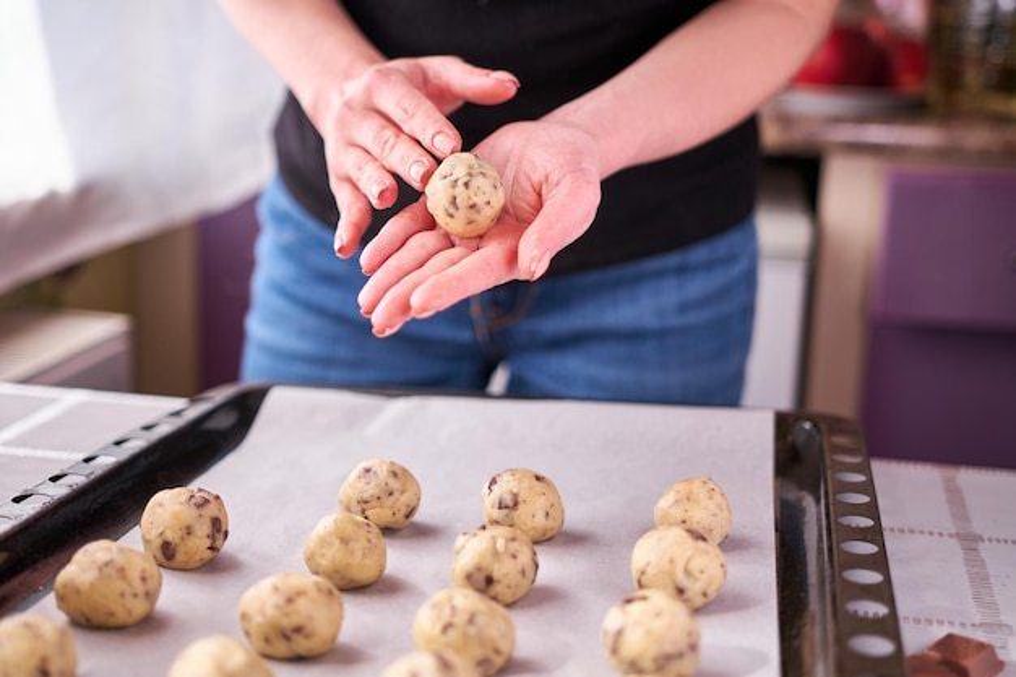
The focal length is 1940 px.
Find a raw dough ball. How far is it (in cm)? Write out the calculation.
Pixel: (107, 585)
Edges: (54, 591), (161, 580)
Size in pixels = √((161 - 54)² + (591 - 580)²) = 108 px
Real size ≈ 4.7 cm
Depth = focal length × real size / size in pixels = 1940 × 4.7 / 108 = 84.4 cm
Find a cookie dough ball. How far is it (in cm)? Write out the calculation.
Pixel: (291, 616)
Edges: (241, 617), (343, 614)
Size in pixels = √((343 - 241)² + (617 - 614)²) = 102 px
Real size ≈ 4.4 cm
Depth = focal length × real size / size in pixels = 1940 × 4.4 / 102 = 83.7 cm
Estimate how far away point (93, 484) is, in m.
0.951
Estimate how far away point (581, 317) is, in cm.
115.0
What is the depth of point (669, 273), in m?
1.150
